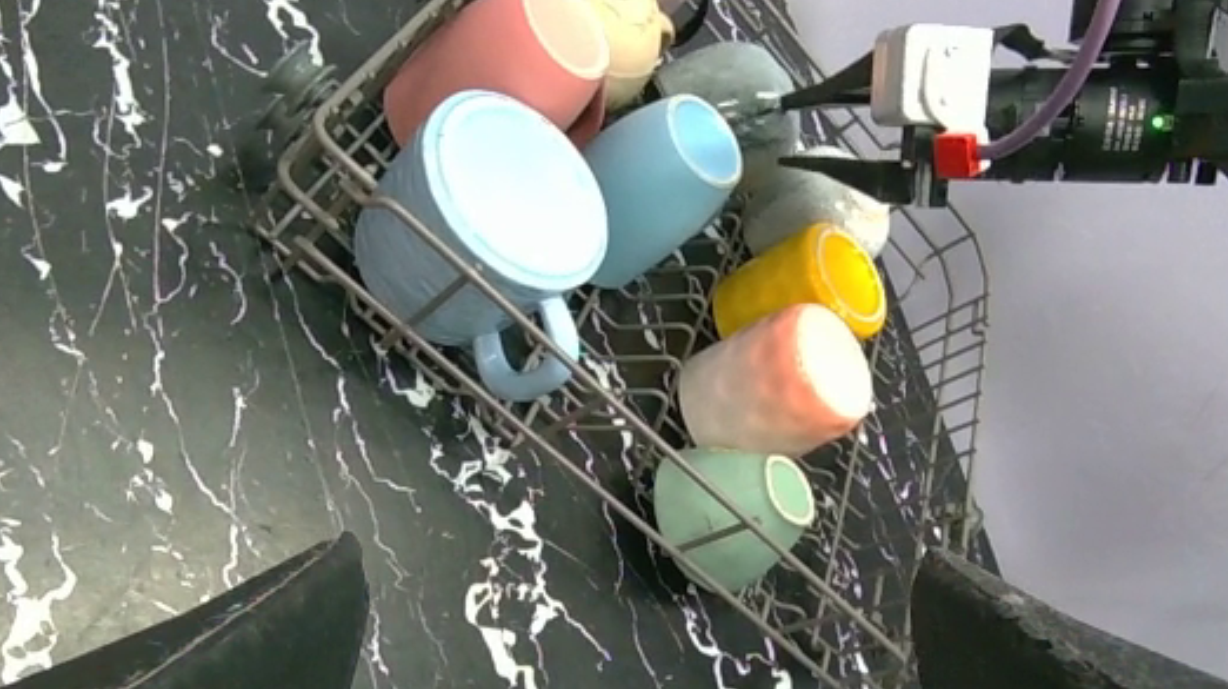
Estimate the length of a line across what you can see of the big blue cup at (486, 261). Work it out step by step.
Physical size: about 11.7 cm
Edge pixels: (426, 338), (575, 149)
Size in the image = sqrt((575 - 426)^2 + (338 - 149)^2) = 241 px
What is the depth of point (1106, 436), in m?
0.772
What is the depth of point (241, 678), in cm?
10.4
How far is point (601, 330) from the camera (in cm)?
56.7
